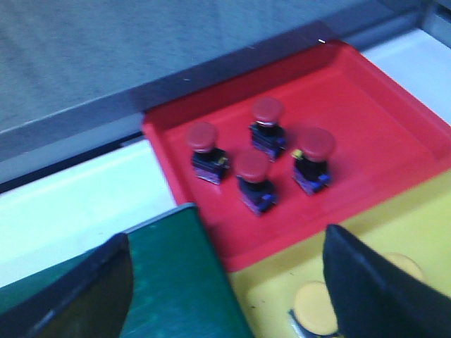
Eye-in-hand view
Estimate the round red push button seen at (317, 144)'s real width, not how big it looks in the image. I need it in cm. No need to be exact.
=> roughly 3 cm
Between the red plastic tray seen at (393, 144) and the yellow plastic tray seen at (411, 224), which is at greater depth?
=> The red plastic tray, it's more distant.
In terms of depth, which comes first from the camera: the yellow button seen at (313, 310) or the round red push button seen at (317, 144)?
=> The yellow button is in front.
